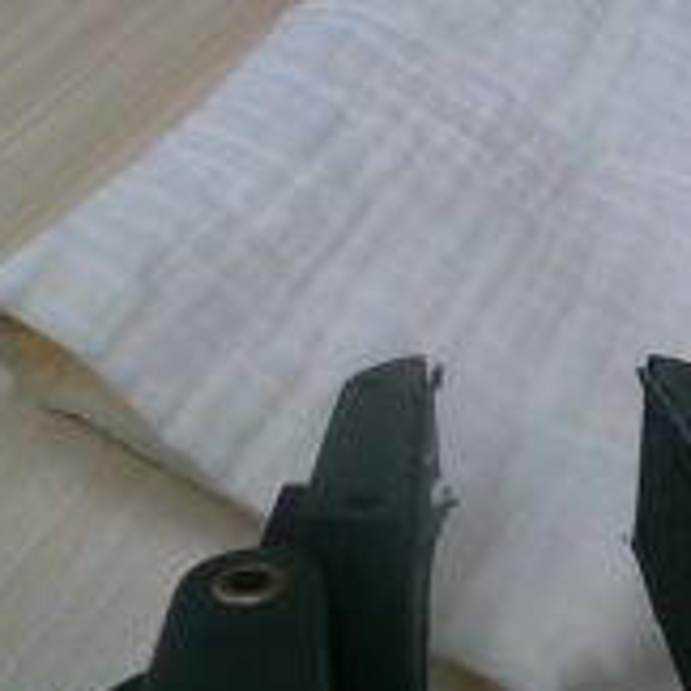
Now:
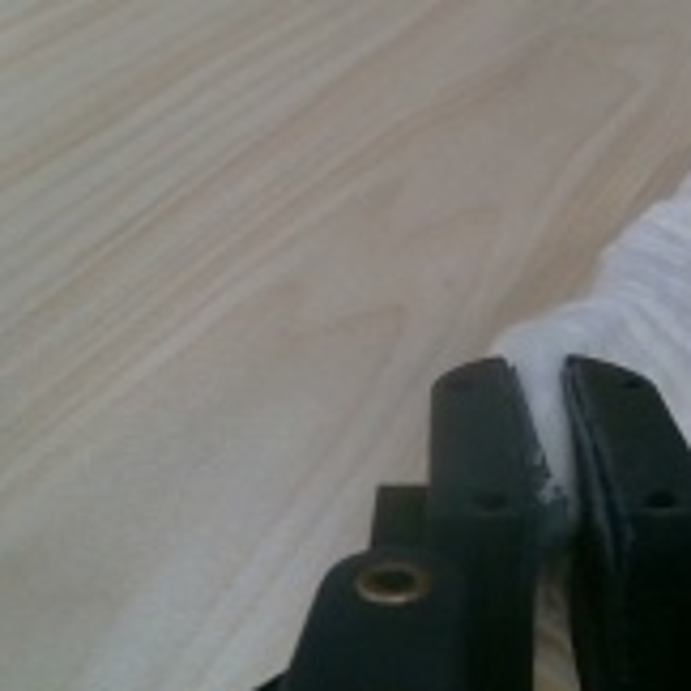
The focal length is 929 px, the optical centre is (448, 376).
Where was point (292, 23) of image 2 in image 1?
out of view
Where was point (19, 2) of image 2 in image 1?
out of view
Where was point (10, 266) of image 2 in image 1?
out of view
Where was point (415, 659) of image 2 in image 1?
on the gripper
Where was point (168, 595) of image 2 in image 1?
out of view
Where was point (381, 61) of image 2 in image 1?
out of view
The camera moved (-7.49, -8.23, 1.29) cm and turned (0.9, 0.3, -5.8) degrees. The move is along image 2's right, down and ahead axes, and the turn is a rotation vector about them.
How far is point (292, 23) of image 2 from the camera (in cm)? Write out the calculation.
Match in image 1: out of view, so can't triangulate
Depth: about 24.6 cm
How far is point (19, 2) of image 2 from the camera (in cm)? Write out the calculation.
Match in image 1: out of view, so can't triangulate
Depth: about 22.8 cm
